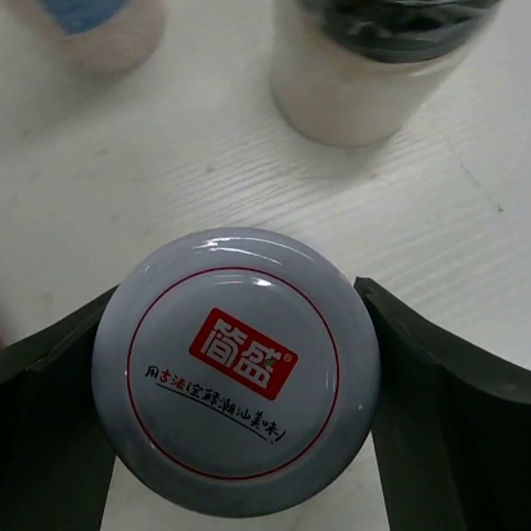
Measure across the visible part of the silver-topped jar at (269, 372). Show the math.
Actual span ~ 5.6 cm
Opposite edges: (93, 372), (378, 372)
Apparent span = 378 - 93 = 285 px
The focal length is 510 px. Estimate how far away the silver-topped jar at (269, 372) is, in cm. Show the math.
Depth = focal length * actual span / apparent span = 510 * 5.6 / 285 = 10.0 cm
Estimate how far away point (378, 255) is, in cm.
21.2
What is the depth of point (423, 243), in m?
0.212
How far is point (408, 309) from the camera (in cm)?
11.6
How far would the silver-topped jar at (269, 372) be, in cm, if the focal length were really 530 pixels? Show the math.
Depth = focal length * actual span / apparent span = 530 * 5.6 / 285 = 10.4 cm
